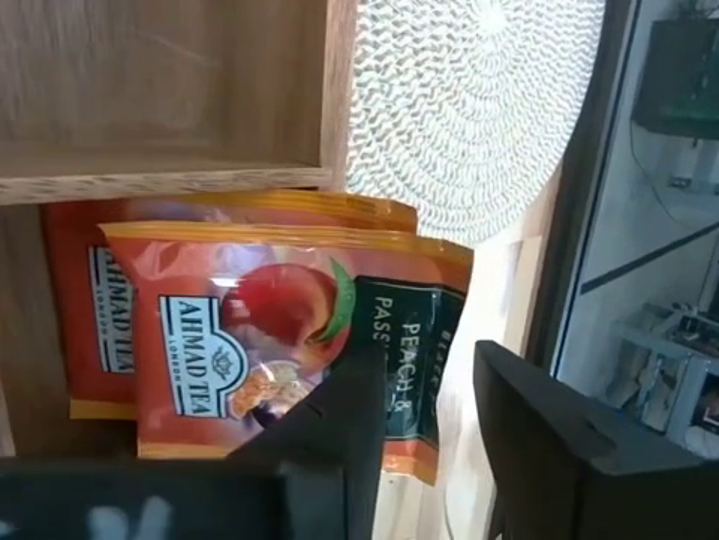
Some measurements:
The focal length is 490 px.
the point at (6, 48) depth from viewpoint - 103 millimeters.
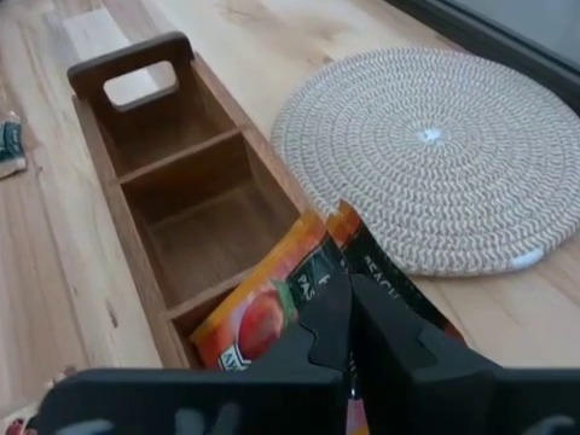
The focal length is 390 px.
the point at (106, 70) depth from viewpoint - 227 millimeters.
